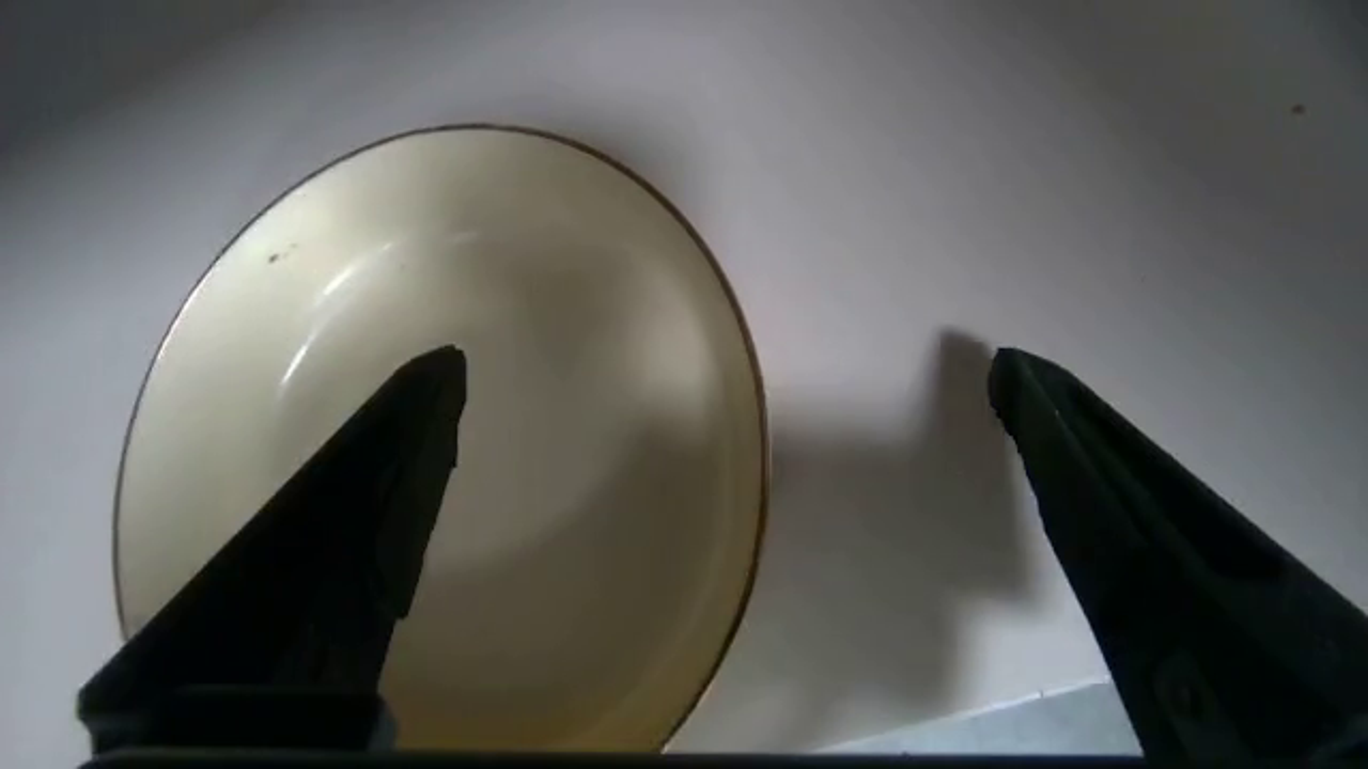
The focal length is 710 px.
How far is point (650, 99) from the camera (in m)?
0.20
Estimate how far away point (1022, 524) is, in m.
0.15
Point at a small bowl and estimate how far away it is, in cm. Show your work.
Position in the image: (492, 406)
Opposite edges: (174, 325), (758, 546)
Size in pixels = √((758 − 174)² + (546 − 325)²) = 624 px
Real size ≈ 14.7 cm
Depth = focal length × real size / size in pixels = 710 × 14.7 / 624 = 16.7 cm
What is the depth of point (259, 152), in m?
0.24
